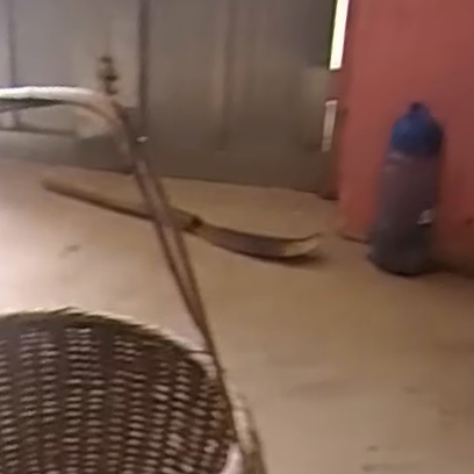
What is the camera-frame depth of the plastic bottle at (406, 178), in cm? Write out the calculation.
Edge pixels: (416, 101), (397, 274)
Actual size across the view ~ 32.2 cm
Size in the image = sqrt((416 - 397)**2 + (274 - 101)**2) = 174 px
Focal length ~ 840 px
Depth = focal length * actual size / size in the image = 840 * 32.2 / 174 = 155.4 cm
